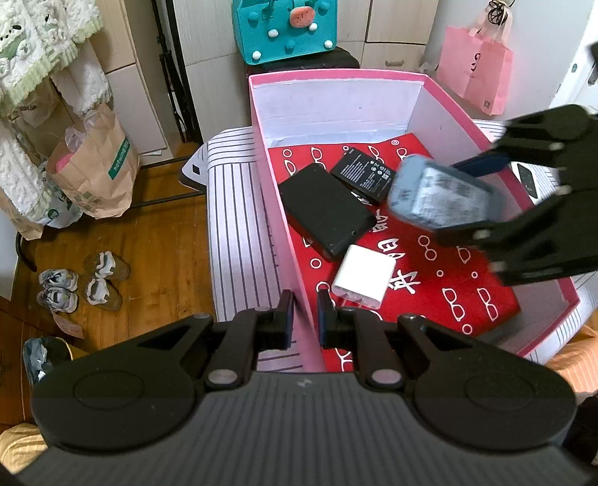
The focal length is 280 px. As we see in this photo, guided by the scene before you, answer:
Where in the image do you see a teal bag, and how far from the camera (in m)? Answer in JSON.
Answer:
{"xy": [285, 27], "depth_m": 0.640}

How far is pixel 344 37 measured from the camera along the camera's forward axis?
0.886 m

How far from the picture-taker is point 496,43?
0.613 meters

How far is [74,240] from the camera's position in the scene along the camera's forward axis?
39.49 inches

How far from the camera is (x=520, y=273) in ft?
0.379

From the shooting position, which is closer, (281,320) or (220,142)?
(281,320)

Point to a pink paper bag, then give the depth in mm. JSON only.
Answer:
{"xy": [474, 71], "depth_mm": 749}

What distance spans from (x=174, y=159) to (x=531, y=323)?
46.99 inches

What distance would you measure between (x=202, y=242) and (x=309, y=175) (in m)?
0.840

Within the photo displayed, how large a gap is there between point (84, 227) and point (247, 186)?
122.7 centimetres

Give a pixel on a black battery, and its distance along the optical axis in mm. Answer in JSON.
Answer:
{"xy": [362, 172], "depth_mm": 298}

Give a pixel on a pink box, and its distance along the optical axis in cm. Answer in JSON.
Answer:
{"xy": [336, 76], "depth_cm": 25.9}

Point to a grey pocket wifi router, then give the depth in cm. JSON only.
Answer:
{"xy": [437, 194], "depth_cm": 20.1}

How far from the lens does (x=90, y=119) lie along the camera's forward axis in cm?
67.6

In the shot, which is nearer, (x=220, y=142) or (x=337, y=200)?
(x=337, y=200)

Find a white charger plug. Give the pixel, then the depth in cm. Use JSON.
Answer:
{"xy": [364, 278], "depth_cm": 22.1}

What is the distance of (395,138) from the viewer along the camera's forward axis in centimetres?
33.3

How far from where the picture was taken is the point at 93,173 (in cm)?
70.2

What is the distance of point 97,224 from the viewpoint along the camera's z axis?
1.054m

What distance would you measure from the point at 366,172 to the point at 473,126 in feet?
0.427

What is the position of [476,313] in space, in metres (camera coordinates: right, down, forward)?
(0.158, 0.074, 0.209)

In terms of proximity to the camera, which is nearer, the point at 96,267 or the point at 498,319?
the point at 498,319

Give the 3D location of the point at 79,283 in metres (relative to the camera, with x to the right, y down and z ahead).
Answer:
(-0.917, 0.214, 0.871)
